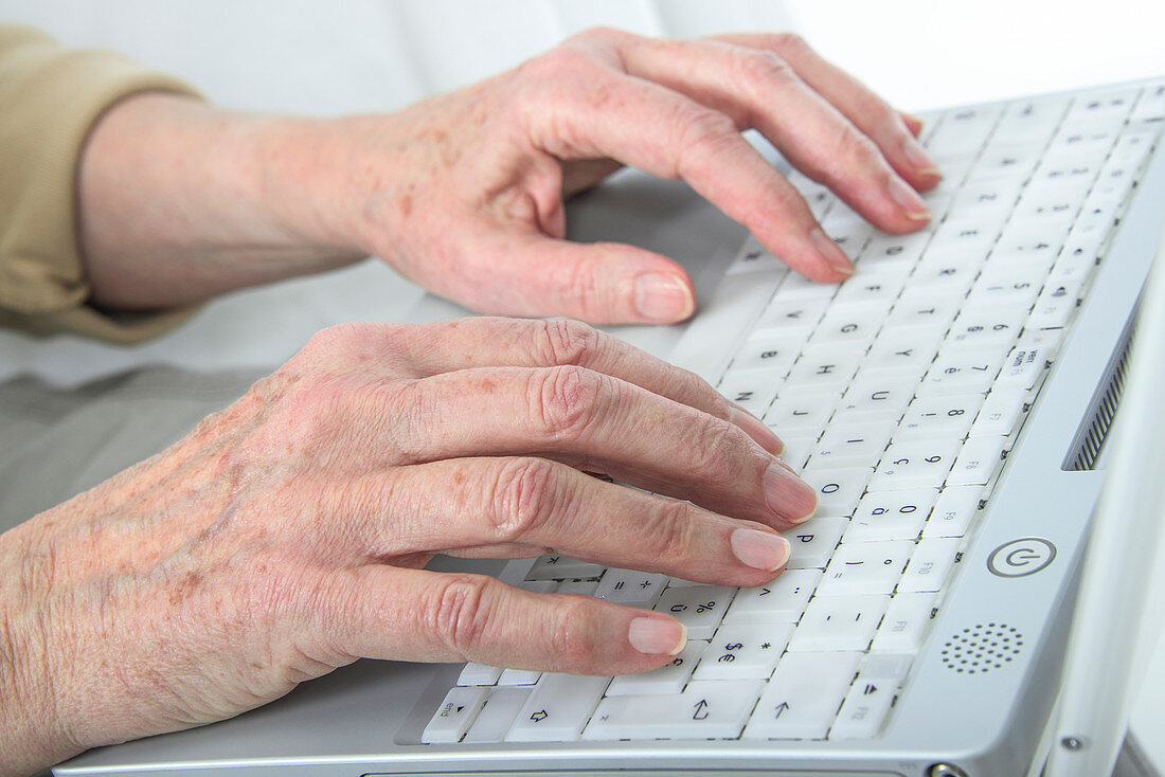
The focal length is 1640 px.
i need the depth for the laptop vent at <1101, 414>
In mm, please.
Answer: Approx. 339 mm.
